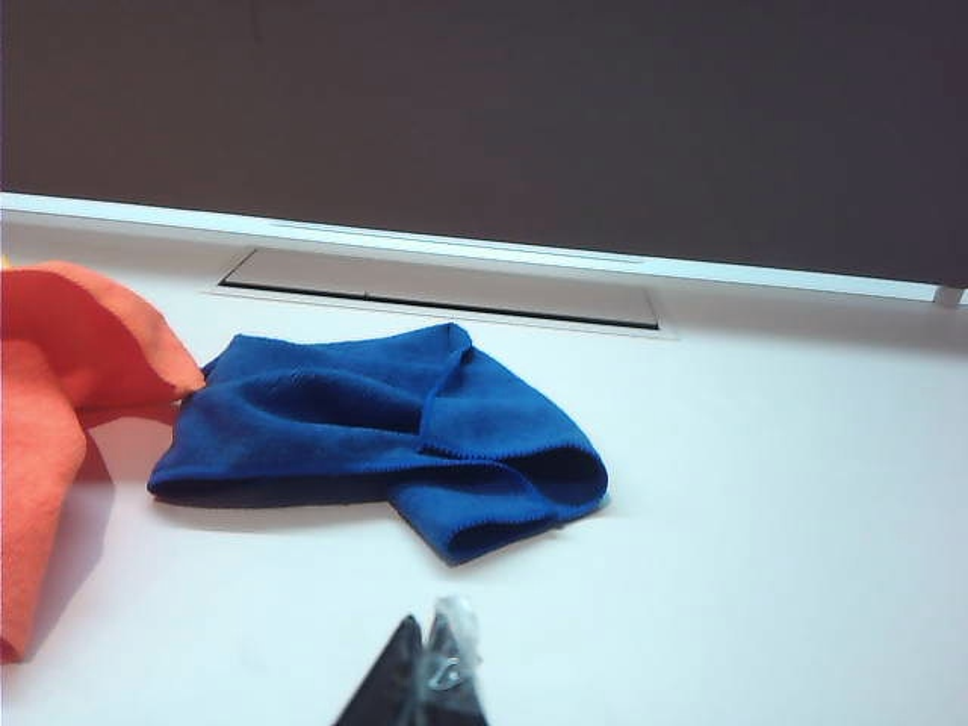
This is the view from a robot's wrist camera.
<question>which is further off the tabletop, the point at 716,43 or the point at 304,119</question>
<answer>point at 716,43</answer>
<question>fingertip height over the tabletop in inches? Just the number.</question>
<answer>6.1</answer>
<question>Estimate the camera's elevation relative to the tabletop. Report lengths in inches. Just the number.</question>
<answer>9.1</answer>
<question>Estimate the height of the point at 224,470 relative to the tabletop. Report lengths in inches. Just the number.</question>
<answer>0.9</answer>
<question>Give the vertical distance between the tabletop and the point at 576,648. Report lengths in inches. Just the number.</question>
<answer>0.0</answer>
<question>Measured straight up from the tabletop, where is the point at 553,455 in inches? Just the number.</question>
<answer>0.8</answer>
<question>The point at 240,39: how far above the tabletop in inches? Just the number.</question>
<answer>7.1</answer>
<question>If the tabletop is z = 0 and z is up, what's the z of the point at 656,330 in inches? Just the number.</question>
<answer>0.0</answer>
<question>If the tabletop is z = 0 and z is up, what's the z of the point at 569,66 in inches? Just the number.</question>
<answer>7.3</answer>
